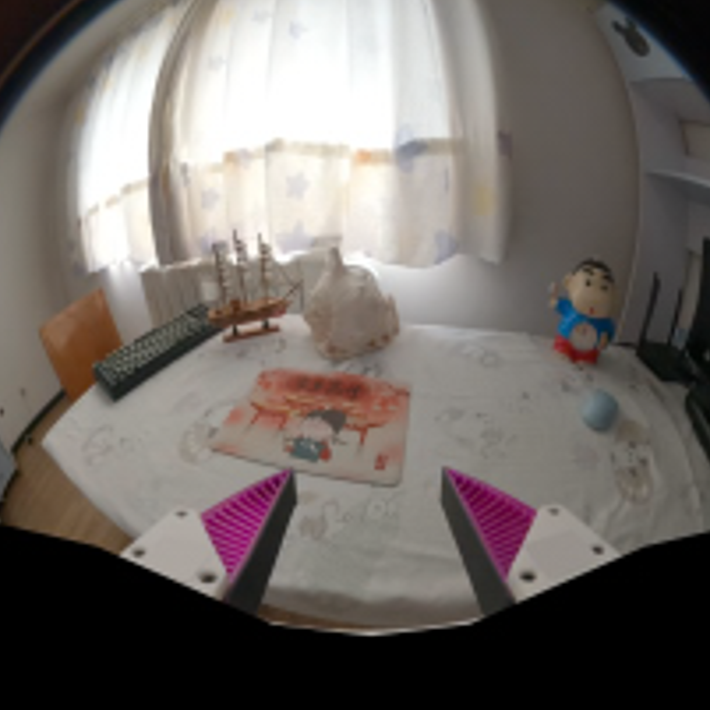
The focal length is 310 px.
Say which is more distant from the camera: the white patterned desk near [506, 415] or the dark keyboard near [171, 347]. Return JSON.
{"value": "dark keyboard"}

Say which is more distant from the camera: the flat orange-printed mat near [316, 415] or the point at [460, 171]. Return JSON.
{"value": "point at [460, 171]"}

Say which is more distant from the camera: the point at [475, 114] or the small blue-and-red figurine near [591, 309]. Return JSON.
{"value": "point at [475, 114]"}

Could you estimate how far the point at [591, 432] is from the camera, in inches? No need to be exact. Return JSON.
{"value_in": 14}

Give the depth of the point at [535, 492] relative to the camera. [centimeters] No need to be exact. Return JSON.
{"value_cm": 30}

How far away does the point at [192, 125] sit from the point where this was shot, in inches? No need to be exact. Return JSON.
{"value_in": 25}

